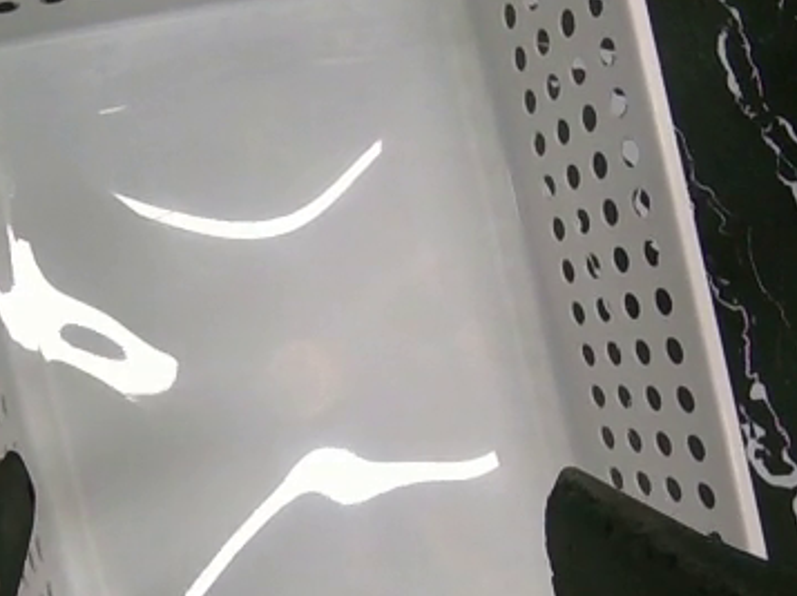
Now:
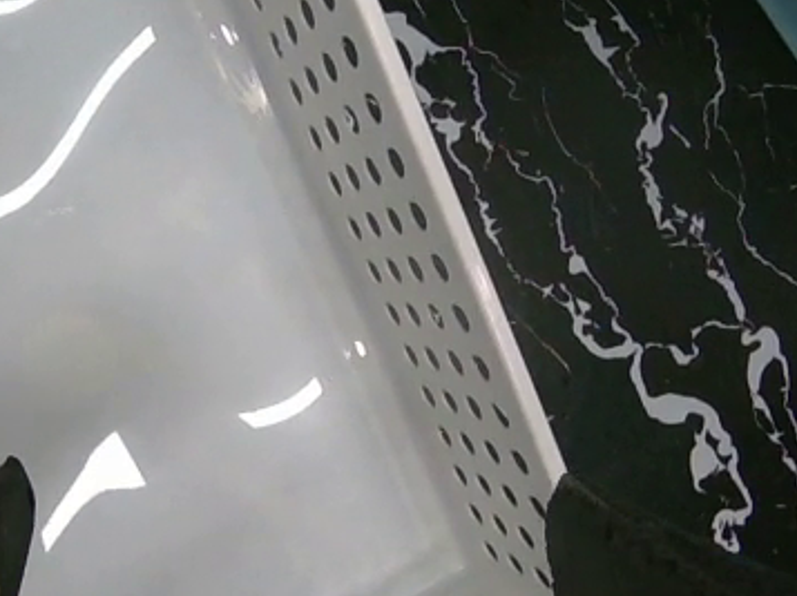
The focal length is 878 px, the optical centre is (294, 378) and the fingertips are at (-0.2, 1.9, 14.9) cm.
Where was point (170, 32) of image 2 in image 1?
[440, 120]
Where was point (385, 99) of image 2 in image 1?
[658, 195]
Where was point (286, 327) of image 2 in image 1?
[492, 392]
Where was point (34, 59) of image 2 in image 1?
[323, 119]
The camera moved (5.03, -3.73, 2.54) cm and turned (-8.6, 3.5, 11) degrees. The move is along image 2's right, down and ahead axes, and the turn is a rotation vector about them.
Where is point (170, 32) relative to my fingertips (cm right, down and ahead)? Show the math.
In image 1: (440, 120)
Lens distortion: small
Corrected for the turn = (440, 120) rotated by (8.6, -3.5, -11) degrees = (325, -48)
Parallax in x = 325 - 170 = 155 px
Pixels from centre = 325 - 294 = 31 px
Depth = (focal length * move right - pixels from centre * move ahead) / parallax = (878 * 5.03 - 31 * 2.54) / 155 = (4416.34 - 78.74) / 155 = 4337.6 / 155 = 28.0 cm
Right of the camera = (x - centre x) * depth / focal length = (170 - 294) * 28.0 / 878 = -4.0 cm
Down from the camera = (y - centre y) * depth / focal length = (32 - 378) * 28.0 / 878 = -11.0 cm
From the fingertips = (right, down, depth) - fingertips = (-4.0, -11.0, 28.0) - (-0.2, 1.9, 14.9) = (-3.8, -12.9, 13.1) cm
Between the fingers? no
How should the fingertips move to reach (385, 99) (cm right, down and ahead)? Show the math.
In image 1: (658, 195)
Lens distortion: small
Corrected for the turn = (658, 195) rotated by (8.6, -3.5, -11) degrees = (558, -6)
Parallax in x = 558 - 385 = 173 px
Pixels from centre = 558 - 294 = 264 px
Depth = (focal length * move right - pixels from centre * move ahead) / parallax = (878 * 5.03 - 264 * 2.54) / 173 = (4416.34 - 670.56) / 173 = 3745.78 / 173 = 21.7 cm
Right of the camera = (x - centre x) * depth / focal length = (385 - 294) * 21.7 / 878 = 2.2 cm
Down from the camera = (y - centre y) * depth / focal length = (99 - 378) * 21.7 / 878 = -6.9 cm
From the fingertips = (right, down, depth) - fingertips = (2.2, -6.9, 21.7) - (-0.2, 1.9, 14.9) = (2.4, -8.8, 6.8) cm
Between the fingers? no
